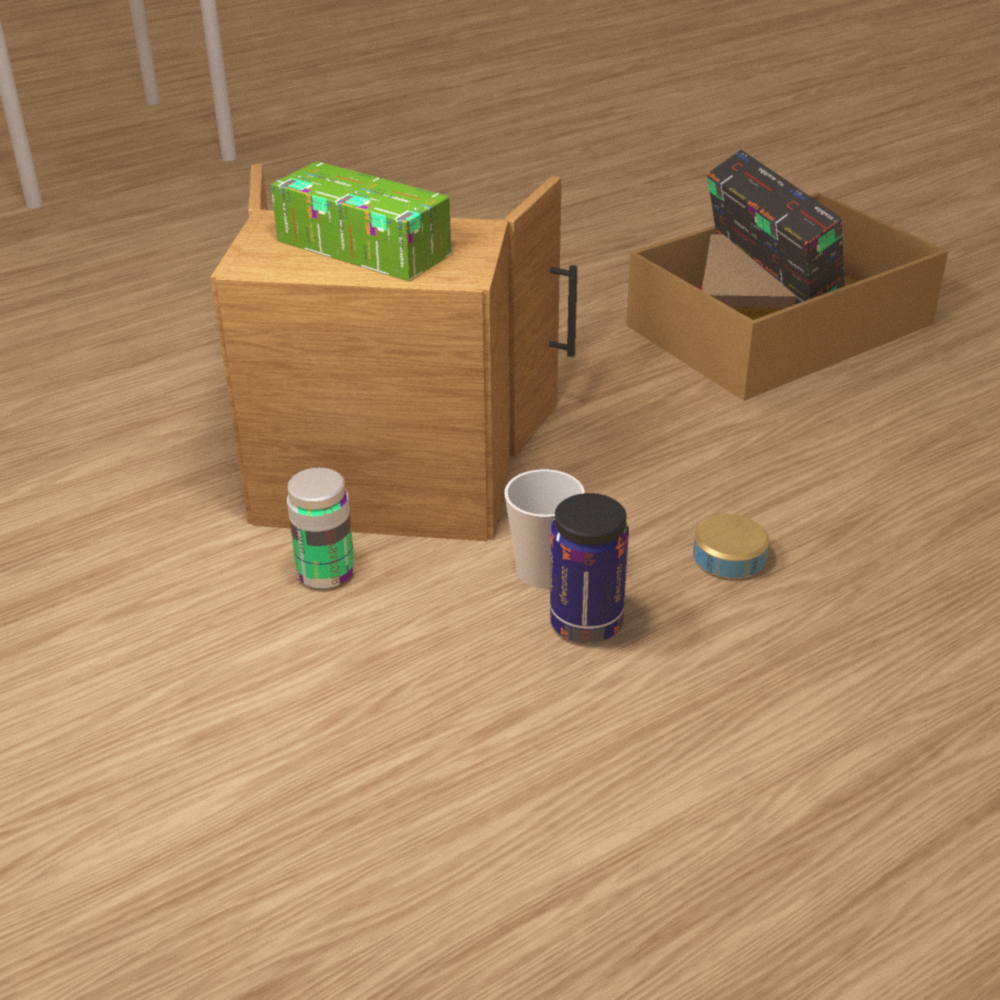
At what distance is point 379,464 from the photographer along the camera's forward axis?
1.51 m

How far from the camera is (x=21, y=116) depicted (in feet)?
7.42

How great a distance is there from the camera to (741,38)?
10.168ft

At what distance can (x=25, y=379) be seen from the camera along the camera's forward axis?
6.138 ft

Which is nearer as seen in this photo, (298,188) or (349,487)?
(298,188)

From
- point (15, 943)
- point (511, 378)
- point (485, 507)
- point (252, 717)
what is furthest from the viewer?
point (511, 378)

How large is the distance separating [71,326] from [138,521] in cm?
53.5

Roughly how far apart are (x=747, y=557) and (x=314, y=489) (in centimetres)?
48.9

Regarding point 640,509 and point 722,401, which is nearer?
point 640,509

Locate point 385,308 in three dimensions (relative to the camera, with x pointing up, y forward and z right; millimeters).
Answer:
(203, 1390, -121)

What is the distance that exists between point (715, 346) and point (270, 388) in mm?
662

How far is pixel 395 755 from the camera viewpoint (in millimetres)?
1287

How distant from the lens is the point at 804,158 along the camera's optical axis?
8.211ft

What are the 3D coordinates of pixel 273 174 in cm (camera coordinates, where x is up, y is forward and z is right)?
(61.0, 246.4, -42.5)

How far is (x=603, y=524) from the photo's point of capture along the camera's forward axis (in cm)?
133.8

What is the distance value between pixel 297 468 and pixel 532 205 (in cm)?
41.3

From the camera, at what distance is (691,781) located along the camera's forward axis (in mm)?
1257

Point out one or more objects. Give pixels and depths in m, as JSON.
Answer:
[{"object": "box", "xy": [778, 226], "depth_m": 1.764}, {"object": "jar", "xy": [588, 567], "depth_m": 1.345}]
